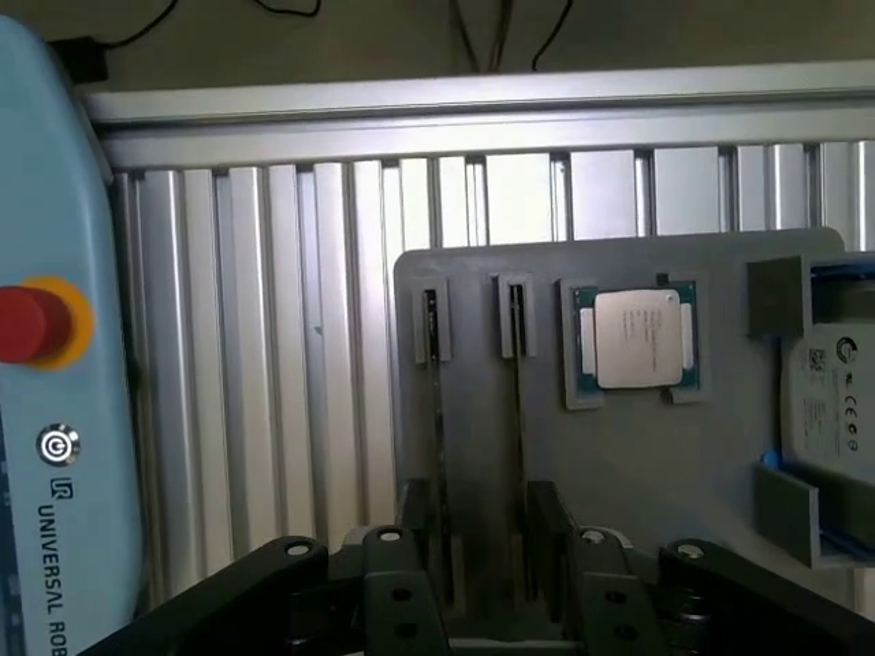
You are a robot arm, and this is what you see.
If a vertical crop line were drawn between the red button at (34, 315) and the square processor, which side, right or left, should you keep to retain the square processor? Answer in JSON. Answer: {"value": "right"}
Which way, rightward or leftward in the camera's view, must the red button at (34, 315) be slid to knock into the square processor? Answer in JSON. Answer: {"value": "rightward"}
